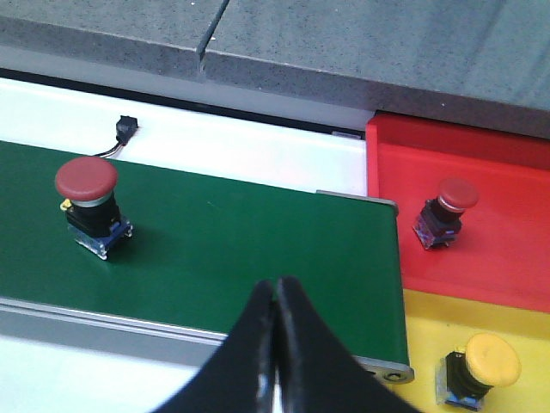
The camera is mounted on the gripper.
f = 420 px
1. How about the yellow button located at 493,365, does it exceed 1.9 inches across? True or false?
False
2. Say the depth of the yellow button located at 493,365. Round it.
11 inches
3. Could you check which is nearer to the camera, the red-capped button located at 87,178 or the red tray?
The red-capped button
